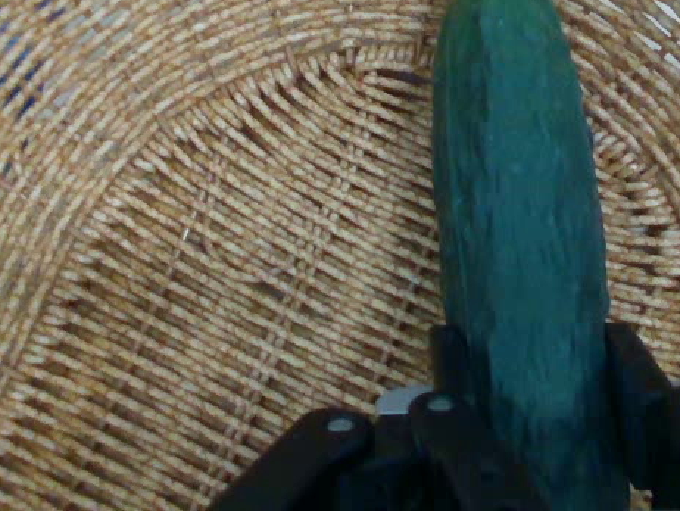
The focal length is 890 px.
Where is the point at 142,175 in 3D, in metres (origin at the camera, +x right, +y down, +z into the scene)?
(-0.054, -0.022, 0.250)

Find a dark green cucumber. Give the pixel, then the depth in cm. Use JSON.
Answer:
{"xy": [524, 239], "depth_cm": 17.9}

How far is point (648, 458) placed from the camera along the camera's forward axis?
0.502ft

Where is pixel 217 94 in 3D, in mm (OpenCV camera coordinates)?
(-34, -44, 250)

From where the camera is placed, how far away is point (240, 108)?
0.816ft

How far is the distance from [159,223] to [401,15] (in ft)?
0.28

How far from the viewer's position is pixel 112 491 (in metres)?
0.23

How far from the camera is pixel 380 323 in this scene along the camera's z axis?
235mm

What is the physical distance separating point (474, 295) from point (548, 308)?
0.051ft

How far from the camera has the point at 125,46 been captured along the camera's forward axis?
238 mm

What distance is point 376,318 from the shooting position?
0.779 feet

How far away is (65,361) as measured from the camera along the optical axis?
24.2cm

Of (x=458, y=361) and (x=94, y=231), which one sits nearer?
(x=458, y=361)

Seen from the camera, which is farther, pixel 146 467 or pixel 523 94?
pixel 146 467

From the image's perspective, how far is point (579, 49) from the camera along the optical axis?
22.9 centimetres

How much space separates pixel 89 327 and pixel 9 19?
0.08 metres

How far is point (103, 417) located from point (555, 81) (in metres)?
0.14
